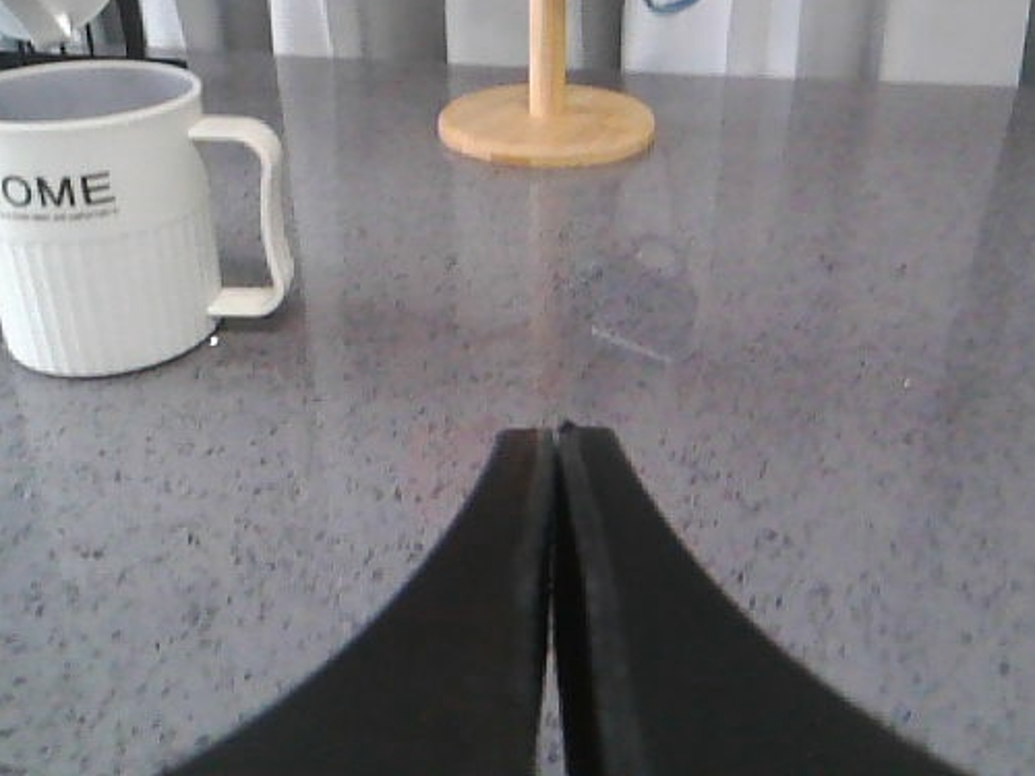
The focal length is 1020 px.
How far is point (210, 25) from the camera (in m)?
0.806
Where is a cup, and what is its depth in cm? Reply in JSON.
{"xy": [83, 176], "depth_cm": 33.1}
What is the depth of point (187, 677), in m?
0.249
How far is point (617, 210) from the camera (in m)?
0.515
